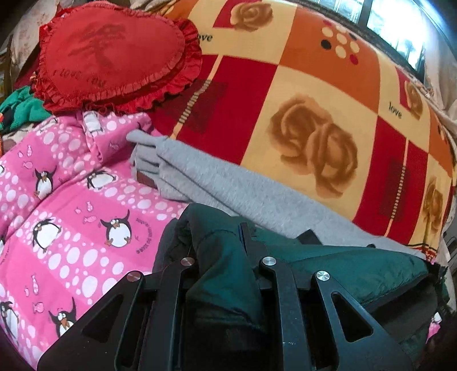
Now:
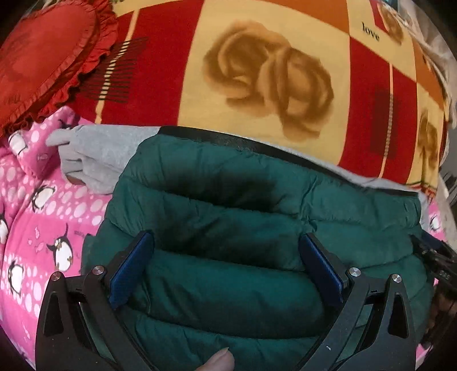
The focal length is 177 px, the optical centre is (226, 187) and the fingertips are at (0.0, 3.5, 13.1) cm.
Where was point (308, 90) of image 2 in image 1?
[339, 159]
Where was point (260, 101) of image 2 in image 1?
[304, 162]
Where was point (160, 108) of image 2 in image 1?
[229, 147]
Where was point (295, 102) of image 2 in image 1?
[328, 167]
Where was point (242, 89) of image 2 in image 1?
[294, 150]
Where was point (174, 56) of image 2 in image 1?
[247, 109]
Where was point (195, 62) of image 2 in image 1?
[263, 119]
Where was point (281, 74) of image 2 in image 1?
[322, 144]
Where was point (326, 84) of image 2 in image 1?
[353, 156]
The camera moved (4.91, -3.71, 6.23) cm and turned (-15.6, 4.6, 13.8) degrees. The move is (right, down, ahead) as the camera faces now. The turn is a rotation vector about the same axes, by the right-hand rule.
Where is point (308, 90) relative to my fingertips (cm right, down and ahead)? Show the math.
Same point in image 1: (339, 159)
Lens distortion: too large to triangulate
Depth by eye ≈ 21.7 cm
Right of the camera ≈ 12.5 cm
Down from the camera ≈ -14.6 cm
Offset = (right, down, depth) - fingertips = (12.5, -14.6, 21.7) - (0.0, 3.5, 13.1) = (12.5, -18.1, 8.6) cm
Between the fingers? no
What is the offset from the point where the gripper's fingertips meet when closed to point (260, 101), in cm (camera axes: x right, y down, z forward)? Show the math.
Same point in image 1: (304, 162)
Lens distortion: too large to triangulate
Depth by eye ≈ 22.4 cm
Right of the camera ≈ 4.7 cm
Down from the camera ≈ -12.1 cm
Offset = (right, down, depth) - fingertips = (4.7, -12.1, 22.4) - (0.0, 3.5, 13.1) = (4.7, -15.6, 9.3) cm
Between the fingers? no
